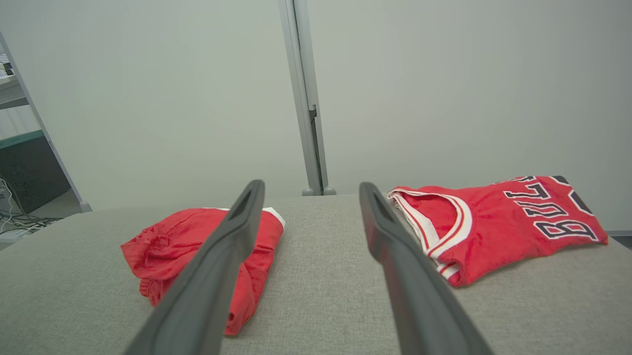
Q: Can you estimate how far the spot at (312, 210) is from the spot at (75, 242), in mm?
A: 440 millimeters
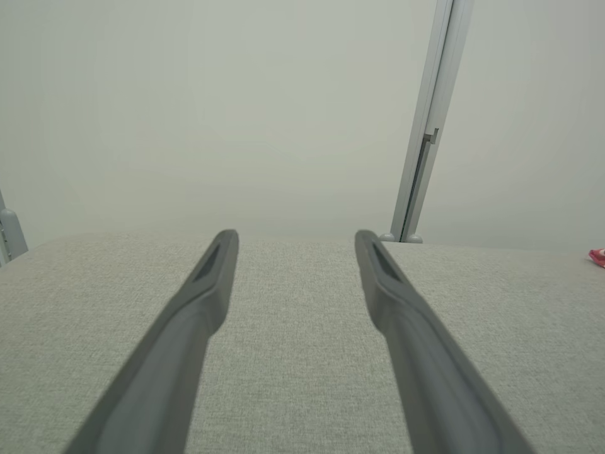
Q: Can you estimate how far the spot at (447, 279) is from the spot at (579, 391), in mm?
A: 160 millimeters
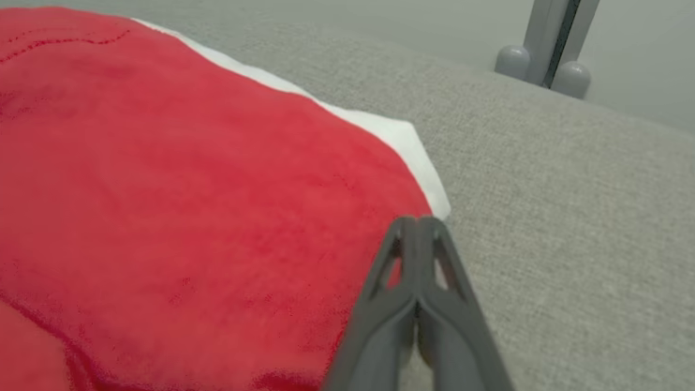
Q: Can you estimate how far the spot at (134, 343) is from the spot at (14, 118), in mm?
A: 82 millimeters
